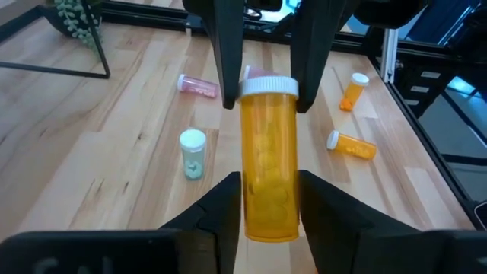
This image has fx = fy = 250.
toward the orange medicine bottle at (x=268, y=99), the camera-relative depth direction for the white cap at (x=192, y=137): closer
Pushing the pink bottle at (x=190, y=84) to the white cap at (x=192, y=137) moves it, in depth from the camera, closer
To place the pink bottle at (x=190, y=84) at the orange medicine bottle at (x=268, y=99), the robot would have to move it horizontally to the right in the image.
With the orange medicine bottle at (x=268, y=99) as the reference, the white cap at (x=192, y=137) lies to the left in the picture.
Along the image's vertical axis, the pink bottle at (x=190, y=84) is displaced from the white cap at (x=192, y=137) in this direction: up.
